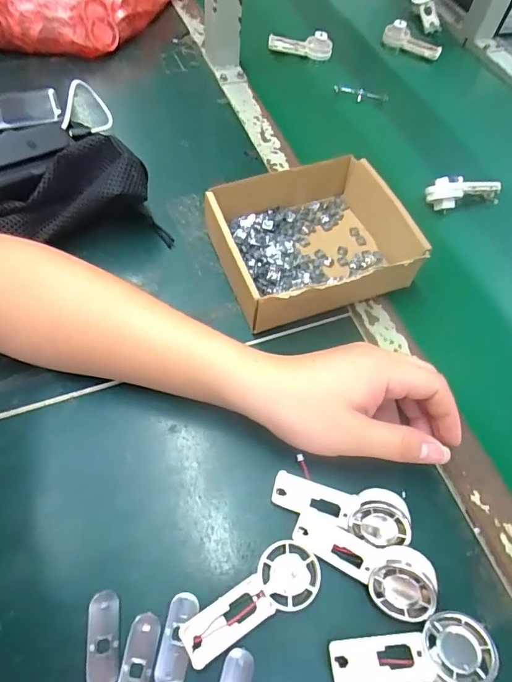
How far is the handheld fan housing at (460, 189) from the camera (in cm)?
50.2
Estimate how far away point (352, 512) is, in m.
0.28
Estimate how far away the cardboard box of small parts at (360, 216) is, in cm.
41.8
